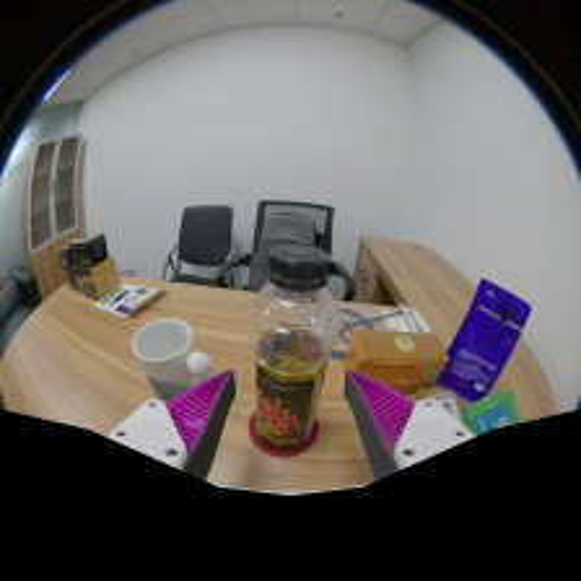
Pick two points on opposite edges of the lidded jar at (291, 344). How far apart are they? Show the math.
True span ≈ 5.3 cm
Opposite edges: (255, 344), (333, 344)
Span in the image = 333 - 255 = 78 px
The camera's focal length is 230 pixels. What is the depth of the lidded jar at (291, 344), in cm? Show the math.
Depth = focal length * true span / span in the image = 230 * 5.3 / 78 = 15.6 cm
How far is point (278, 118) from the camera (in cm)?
123.6
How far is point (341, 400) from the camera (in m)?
0.299
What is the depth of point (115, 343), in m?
0.337
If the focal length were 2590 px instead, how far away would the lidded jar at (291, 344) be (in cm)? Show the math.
Depth = focal length * true span / span in the image = 2590 * 5.3 / 78 = 176.0 cm
